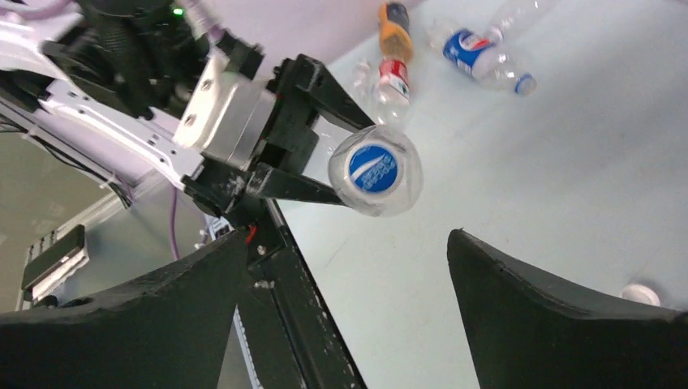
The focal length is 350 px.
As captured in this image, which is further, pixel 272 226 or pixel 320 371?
pixel 272 226

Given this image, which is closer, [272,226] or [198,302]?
[198,302]

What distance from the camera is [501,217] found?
1.495 feet

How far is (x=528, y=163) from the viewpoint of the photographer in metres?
0.484

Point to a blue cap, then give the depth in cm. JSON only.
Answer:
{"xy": [372, 168], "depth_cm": 17.0}

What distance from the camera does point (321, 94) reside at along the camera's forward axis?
0.232 m

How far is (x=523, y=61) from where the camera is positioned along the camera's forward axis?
1.916 feet

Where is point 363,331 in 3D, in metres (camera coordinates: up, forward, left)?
(-0.174, 0.443, -0.020)

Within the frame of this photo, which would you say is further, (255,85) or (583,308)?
(255,85)

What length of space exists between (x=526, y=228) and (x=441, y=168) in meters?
0.150

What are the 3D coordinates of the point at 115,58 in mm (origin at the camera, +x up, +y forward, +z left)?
(89, 226, 152)

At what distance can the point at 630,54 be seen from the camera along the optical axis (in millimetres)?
518

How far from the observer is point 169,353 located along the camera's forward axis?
0.290 ft

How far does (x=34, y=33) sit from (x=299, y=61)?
26.3 centimetres

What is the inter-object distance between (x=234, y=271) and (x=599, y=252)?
0.421m

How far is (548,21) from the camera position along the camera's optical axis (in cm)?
61.3

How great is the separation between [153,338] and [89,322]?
0.022 metres

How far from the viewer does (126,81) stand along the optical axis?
0.836ft
